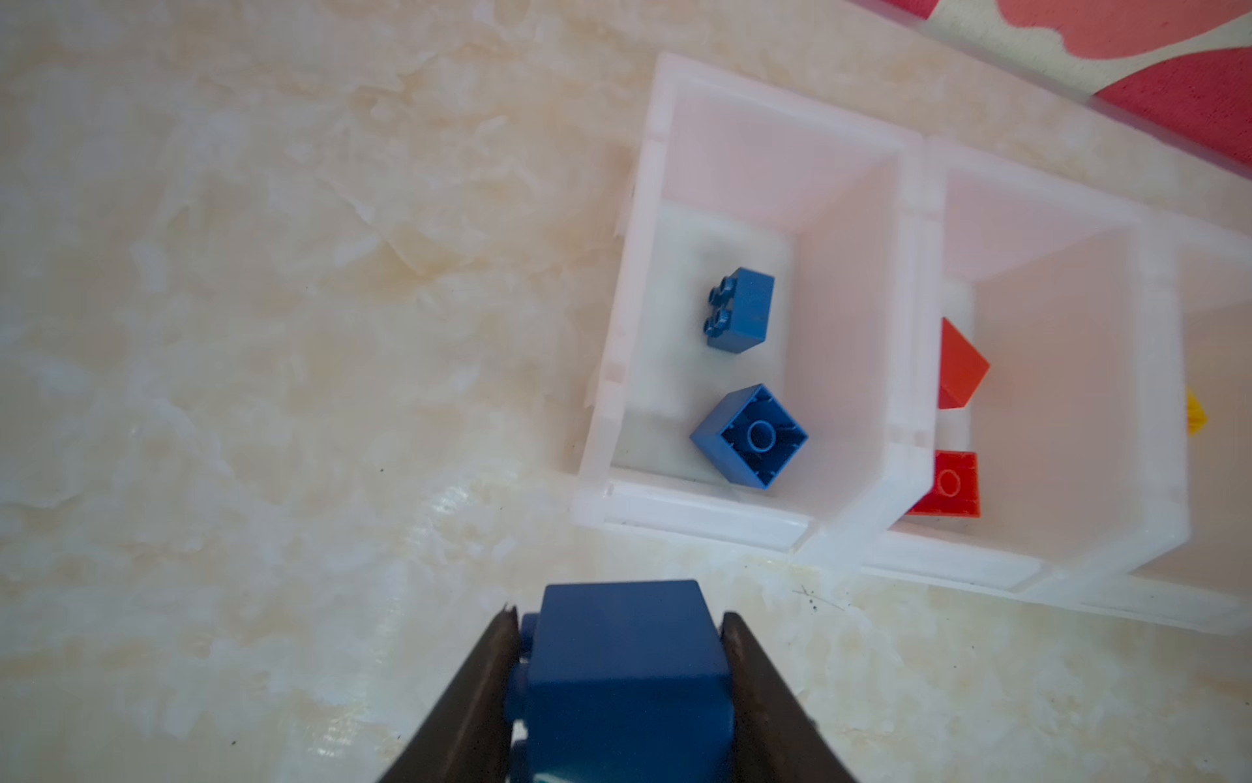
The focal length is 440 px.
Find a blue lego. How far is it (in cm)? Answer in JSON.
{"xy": [623, 694], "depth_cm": 7.4}
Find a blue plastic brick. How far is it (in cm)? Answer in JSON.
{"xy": [750, 438], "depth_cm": 19.6}
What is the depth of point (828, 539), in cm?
19.2
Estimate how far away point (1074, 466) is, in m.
0.207
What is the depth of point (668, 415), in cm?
23.4
